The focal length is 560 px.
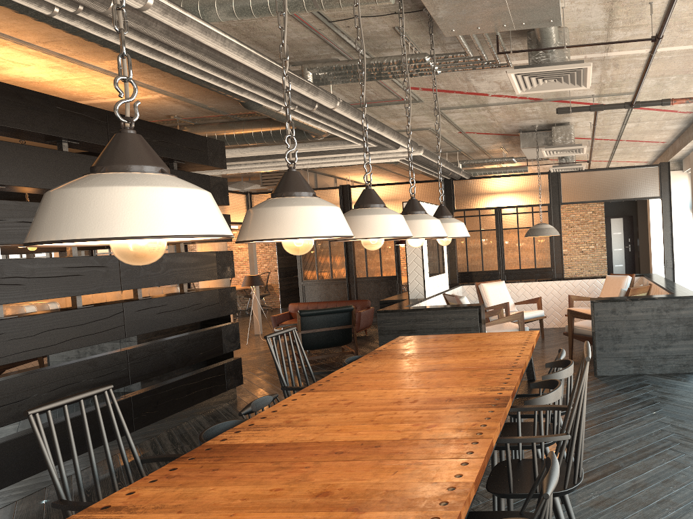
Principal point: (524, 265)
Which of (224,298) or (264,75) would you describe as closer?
(264,75)

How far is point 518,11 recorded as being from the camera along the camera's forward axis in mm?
3310

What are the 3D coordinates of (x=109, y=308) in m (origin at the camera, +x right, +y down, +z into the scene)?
(-3.26, 0.34, 4.42)

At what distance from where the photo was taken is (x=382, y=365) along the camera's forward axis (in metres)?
3.50

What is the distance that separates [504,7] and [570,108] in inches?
92.1

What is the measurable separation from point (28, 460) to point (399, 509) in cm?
370

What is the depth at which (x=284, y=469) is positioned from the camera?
1899 millimetres

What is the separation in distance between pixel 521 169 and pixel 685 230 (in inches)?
133

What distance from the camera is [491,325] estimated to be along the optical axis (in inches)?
268

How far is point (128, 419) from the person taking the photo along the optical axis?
4.55 m

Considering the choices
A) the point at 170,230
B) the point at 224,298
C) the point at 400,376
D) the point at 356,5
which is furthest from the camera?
the point at 224,298

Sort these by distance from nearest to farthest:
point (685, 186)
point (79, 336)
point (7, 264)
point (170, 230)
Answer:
1. point (170, 230)
2. point (7, 264)
3. point (79, 336)
4. point (685, 186)

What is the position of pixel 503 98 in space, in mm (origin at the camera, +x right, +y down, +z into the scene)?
(-241, -1853, 6242)

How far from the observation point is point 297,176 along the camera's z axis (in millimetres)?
1806

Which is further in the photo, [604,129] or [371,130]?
[604,129]

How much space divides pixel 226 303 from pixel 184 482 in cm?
453

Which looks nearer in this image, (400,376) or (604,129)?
(400,376)

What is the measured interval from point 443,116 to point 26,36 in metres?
3.94

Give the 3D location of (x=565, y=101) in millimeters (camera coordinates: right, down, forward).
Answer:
(464, -1908, 6561)

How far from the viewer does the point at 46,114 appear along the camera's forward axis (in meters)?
3.98

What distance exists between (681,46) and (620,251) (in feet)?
41.7

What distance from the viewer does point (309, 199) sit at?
1.77 m

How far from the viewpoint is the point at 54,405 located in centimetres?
202
